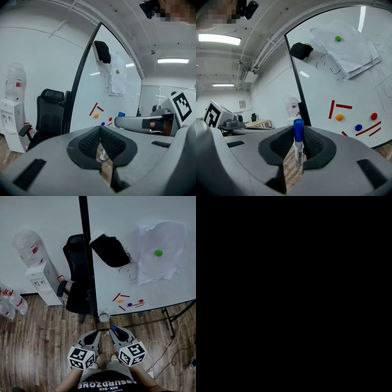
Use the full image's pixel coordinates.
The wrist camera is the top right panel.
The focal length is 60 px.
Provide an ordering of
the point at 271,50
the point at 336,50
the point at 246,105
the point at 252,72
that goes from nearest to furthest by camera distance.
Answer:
1. the point at 336,50
2. the point at 271,50
3. the point at 252,72
4. the point at 246,105

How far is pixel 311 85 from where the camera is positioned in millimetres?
252

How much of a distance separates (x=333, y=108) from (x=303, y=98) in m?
0.141

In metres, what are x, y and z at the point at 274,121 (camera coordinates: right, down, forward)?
(-0.771, 0.943, 2.148)

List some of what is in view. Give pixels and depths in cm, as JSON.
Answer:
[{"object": "blue cap", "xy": [298, 131], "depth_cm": 9.8}]

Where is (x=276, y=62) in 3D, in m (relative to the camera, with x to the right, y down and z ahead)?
(-0.672, -1.297, 1.891)

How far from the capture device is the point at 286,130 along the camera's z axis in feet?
0.292

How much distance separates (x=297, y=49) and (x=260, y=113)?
361.1 cm

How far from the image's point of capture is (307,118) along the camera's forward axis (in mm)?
272

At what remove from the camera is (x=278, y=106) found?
1893 millimetres

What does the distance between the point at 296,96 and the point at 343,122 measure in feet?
4.170

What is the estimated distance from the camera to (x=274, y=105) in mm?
2065

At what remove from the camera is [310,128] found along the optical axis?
8.9 cm

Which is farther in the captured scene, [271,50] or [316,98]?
[271,50]

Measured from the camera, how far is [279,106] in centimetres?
187.6

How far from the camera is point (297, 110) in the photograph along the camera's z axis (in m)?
1.305

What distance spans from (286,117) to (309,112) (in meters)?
1.555

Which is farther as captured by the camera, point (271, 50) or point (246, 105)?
point (246, 105)
